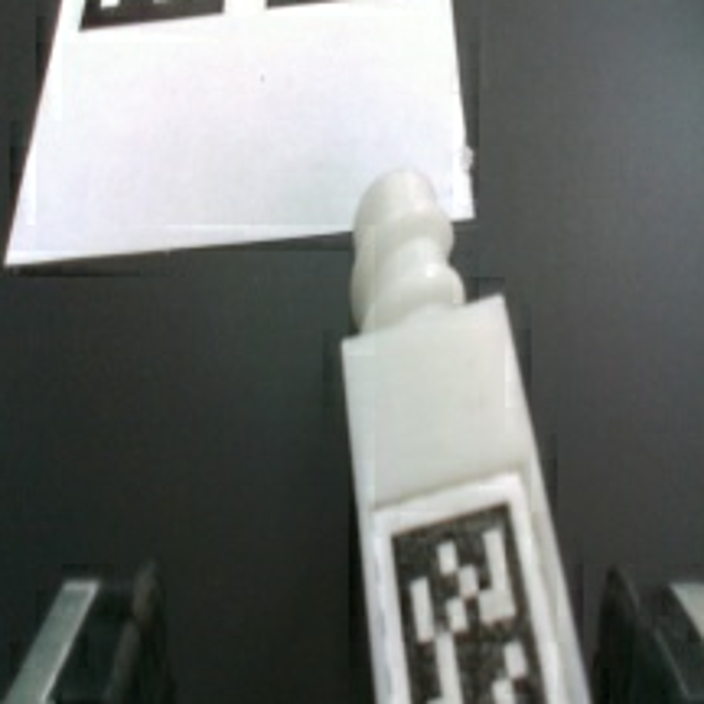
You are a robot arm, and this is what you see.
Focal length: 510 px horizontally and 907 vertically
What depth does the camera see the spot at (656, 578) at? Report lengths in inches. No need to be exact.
approx. 4 inches
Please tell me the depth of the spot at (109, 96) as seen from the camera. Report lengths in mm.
approx. 162 millimeters
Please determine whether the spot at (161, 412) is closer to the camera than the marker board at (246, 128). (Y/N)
Y
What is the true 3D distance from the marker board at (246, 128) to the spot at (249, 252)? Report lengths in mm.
approx. 26 millimeters
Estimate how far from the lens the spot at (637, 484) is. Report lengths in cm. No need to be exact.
approx. 12 centimeters
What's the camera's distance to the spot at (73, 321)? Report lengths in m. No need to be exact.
approx. 0.14 meters
